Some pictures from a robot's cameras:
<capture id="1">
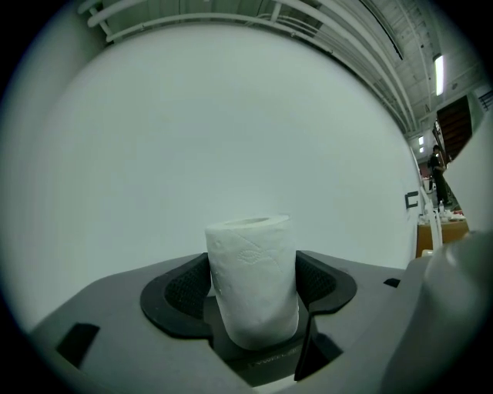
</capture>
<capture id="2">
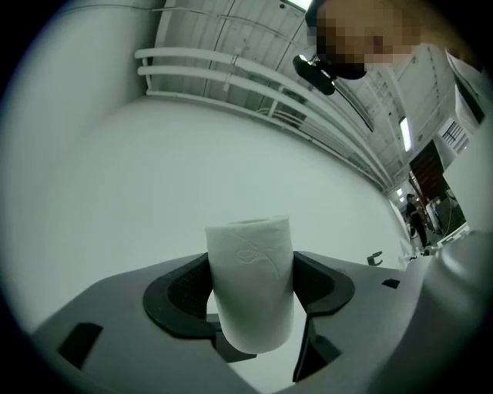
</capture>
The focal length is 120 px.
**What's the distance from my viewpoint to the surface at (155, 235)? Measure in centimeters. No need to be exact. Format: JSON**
{"result_cm": 30}

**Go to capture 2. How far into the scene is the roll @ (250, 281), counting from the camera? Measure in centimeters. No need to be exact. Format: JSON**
{"result_cm": 8}

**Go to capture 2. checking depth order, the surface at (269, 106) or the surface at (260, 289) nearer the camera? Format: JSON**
{"result": "surface at (260, 289)"}

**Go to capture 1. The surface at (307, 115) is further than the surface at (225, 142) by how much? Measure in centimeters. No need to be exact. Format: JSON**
{"result_cm": 6}

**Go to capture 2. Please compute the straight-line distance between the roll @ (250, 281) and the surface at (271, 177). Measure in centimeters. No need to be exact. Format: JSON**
{"result_cm": 63}

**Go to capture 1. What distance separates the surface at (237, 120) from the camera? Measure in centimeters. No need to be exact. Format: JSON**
{"result_cm": 18}

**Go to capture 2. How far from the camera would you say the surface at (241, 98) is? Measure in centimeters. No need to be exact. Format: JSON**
{"result_cm": 109}

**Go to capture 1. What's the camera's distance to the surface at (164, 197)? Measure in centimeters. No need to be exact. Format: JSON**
{"result_cm": 14}

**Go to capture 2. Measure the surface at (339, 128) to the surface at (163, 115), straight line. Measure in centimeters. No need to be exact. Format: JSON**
{"result_cm": 183}

